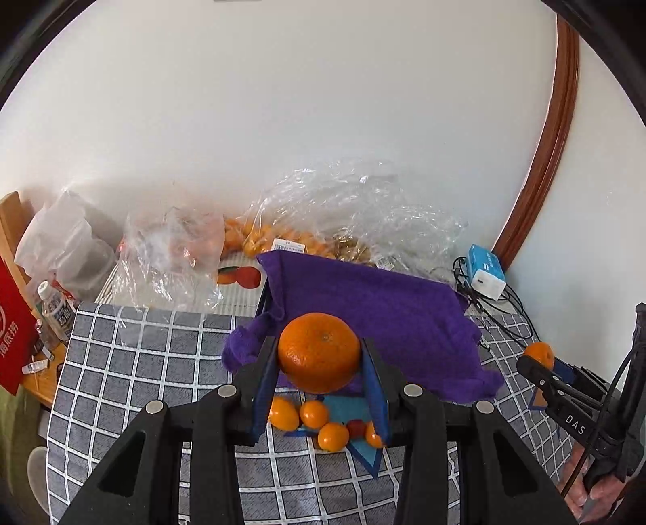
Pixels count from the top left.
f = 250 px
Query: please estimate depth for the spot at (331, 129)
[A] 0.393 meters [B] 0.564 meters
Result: A
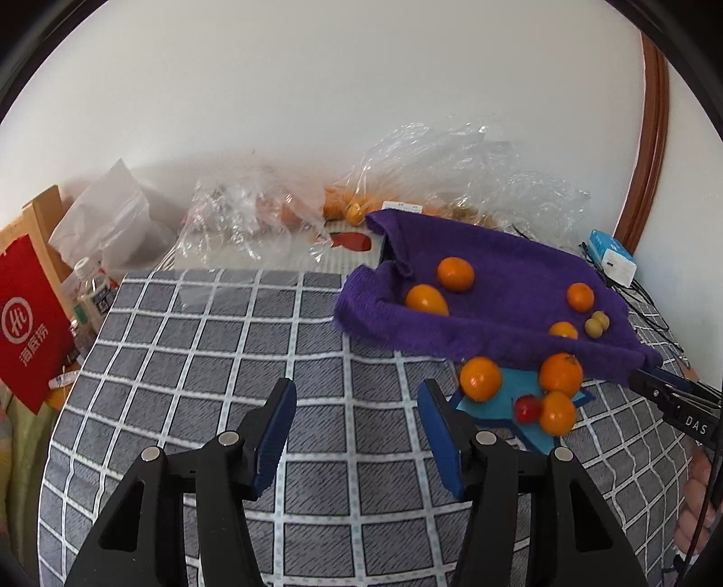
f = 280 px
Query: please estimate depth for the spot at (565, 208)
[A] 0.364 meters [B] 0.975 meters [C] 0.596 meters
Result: A
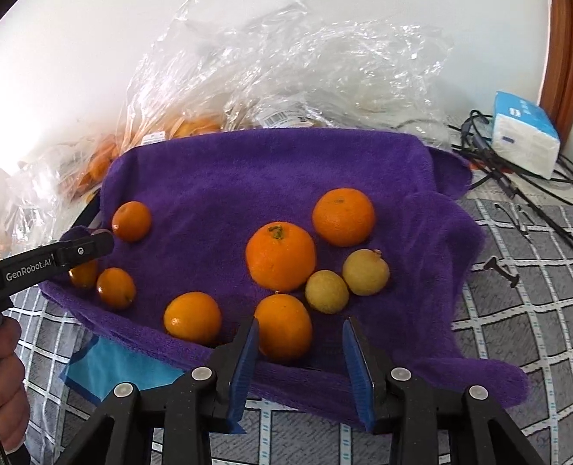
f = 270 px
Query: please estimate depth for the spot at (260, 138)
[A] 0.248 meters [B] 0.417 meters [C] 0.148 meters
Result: A
